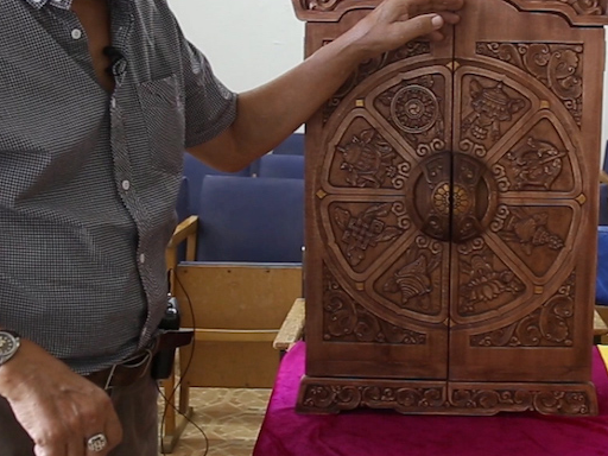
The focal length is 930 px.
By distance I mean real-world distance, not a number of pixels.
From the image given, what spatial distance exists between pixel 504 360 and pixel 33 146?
87 cm

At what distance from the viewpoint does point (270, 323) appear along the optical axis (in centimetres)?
312

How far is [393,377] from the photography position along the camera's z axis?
5.26ft

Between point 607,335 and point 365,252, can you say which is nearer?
point 365,252

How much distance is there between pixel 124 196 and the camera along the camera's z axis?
3.81 feet

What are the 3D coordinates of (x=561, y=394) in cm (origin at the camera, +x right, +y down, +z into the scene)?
(44, 29, 155)

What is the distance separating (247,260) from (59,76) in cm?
233

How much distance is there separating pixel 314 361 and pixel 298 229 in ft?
5.91

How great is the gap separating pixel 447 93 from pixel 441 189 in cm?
16

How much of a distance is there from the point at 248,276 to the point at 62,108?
79.7 inches

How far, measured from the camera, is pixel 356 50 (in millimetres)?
1471

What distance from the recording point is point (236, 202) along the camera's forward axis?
3438 mm

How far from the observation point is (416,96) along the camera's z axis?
1516 millimetres

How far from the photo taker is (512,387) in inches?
61.5

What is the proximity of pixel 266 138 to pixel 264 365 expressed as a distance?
1.76 meters

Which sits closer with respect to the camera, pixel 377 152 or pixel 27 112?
pixel 27 112

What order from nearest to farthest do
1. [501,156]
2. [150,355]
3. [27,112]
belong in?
[27,112] → [150,355] → [501,156]

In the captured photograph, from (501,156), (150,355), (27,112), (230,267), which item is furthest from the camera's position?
(230,267)

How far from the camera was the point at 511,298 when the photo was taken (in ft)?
5.08

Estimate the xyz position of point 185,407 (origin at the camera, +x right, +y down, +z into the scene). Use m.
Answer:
(-0.40, 0.62, 3.33)

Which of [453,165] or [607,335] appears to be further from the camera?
[607,335]

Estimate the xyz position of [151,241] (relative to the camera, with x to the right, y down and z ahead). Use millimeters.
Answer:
(-190, 16, 1219)

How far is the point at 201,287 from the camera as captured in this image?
3.14 meters
